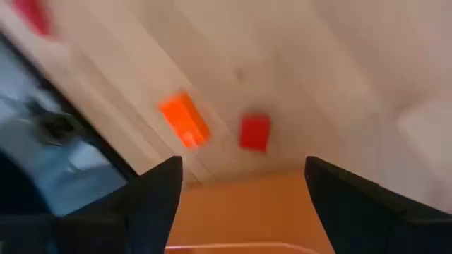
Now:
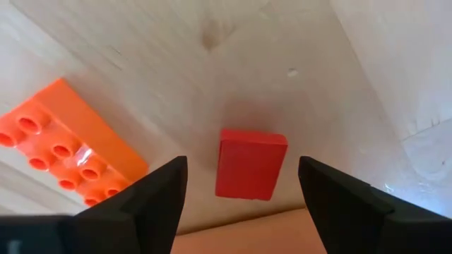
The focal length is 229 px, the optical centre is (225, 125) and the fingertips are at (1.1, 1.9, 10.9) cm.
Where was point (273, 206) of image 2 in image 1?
[273, 166]
